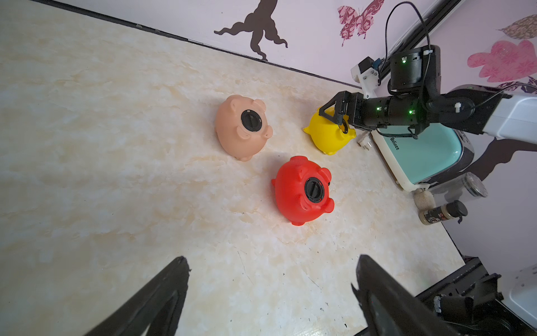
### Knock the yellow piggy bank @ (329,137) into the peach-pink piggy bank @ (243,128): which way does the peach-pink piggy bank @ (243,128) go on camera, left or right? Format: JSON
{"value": "left"}

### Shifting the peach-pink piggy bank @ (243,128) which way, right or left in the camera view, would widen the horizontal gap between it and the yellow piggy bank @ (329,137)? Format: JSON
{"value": "left"}

